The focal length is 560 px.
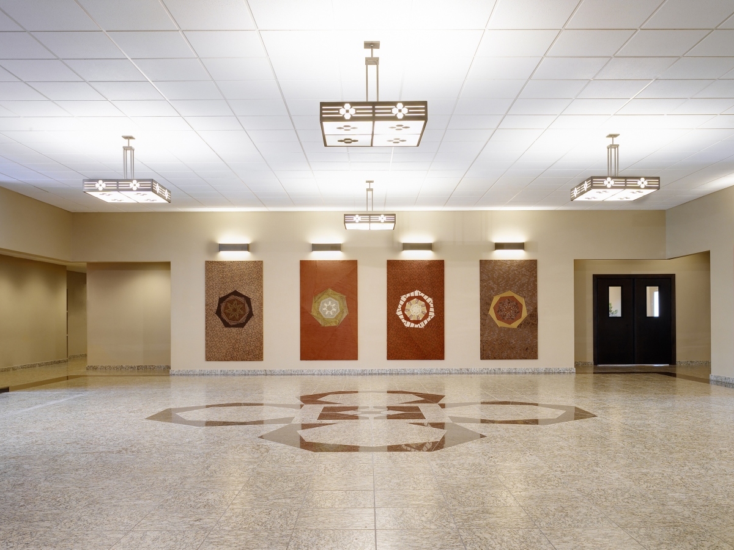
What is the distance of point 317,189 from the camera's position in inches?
443

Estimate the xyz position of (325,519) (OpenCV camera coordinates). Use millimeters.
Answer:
(-284, 1681, 3824)

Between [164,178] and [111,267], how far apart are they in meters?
5.59

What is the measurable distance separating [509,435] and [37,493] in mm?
4732

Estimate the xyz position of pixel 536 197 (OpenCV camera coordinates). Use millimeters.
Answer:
(3660, -1689, 12035)

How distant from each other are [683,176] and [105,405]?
10717 mm

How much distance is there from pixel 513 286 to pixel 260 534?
1075 cm

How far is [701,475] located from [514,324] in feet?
27.9

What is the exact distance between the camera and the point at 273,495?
4.30m

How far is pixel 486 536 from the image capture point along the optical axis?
11.6 feet

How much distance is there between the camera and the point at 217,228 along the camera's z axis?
44.3ft

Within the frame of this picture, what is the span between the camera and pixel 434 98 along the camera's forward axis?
638cm

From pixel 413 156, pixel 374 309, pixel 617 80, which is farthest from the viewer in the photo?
pixel 374 309

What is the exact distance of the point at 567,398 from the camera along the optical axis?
925cm

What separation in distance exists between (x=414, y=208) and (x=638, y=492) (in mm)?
9601

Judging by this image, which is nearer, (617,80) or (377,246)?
(617,80)

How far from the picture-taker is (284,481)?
4663 mm

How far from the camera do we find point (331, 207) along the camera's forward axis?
13.1m

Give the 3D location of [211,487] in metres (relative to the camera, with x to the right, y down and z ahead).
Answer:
(-1.26, 1.73, 4.52)

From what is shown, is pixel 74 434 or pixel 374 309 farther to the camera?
pixel 374 309

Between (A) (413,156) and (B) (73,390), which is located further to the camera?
(B) (73,390)

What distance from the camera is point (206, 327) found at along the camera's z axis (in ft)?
43.6

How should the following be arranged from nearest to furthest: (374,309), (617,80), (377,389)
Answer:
(617,80)
(377,389)
(374,309)
